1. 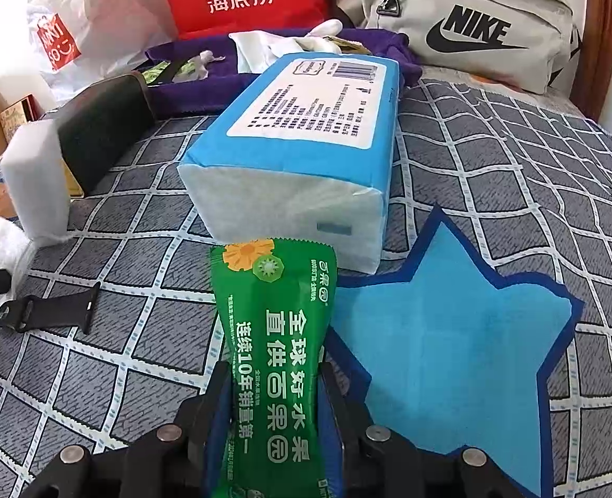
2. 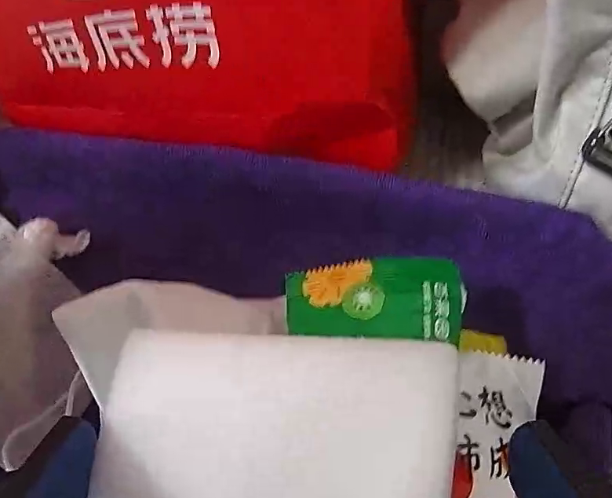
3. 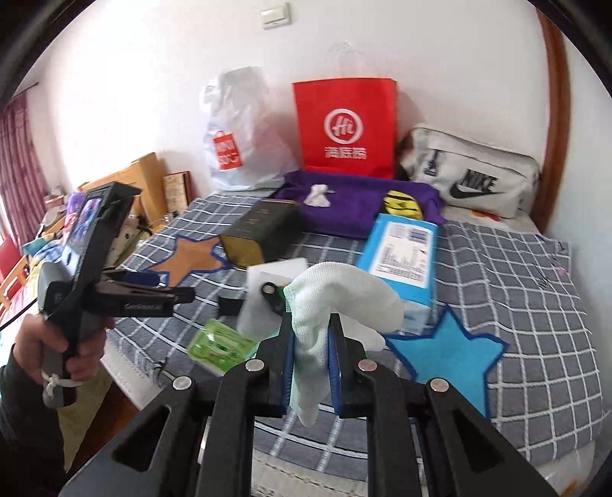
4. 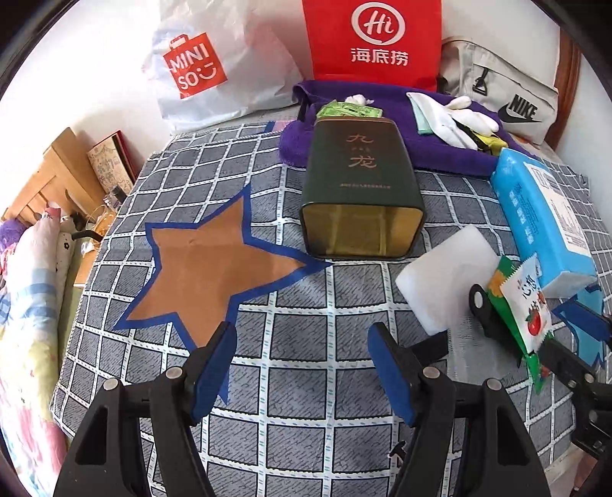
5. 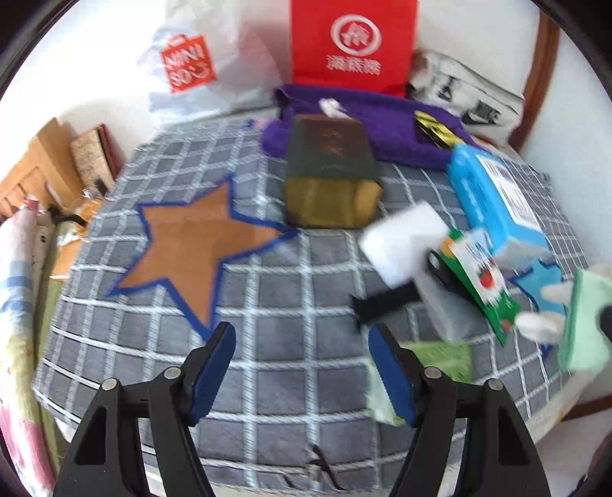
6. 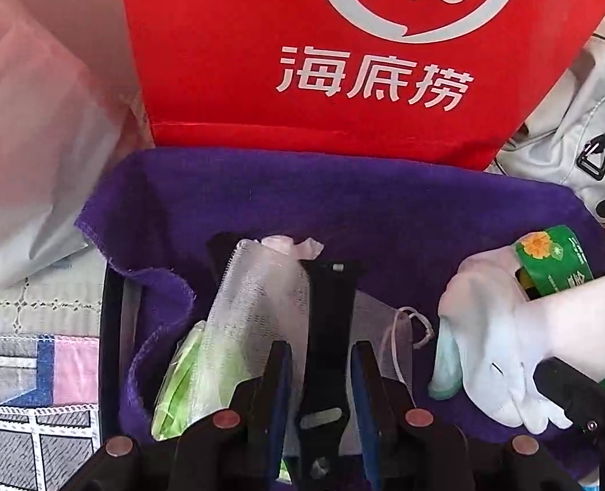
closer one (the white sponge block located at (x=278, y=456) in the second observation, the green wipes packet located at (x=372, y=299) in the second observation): white sponge block
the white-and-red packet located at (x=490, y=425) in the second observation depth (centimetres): 13
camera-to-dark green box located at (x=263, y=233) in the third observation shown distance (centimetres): 32
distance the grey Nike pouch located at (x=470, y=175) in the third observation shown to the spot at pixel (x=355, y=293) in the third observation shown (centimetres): 47
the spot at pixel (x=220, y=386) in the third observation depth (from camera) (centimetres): 6
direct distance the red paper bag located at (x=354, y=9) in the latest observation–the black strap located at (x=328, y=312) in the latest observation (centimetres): 12
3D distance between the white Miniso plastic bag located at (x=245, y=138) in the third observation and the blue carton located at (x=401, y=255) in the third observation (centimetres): 44
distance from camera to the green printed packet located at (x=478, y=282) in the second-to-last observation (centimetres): 16
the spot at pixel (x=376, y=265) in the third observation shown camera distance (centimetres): 26
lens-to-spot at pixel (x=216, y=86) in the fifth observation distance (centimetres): 28
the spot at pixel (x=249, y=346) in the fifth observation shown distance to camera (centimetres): 16
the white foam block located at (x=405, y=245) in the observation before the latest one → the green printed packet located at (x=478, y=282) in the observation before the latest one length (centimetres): 8
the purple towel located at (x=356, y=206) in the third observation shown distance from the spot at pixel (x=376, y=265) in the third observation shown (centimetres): 25
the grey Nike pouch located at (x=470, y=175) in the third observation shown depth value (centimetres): 41
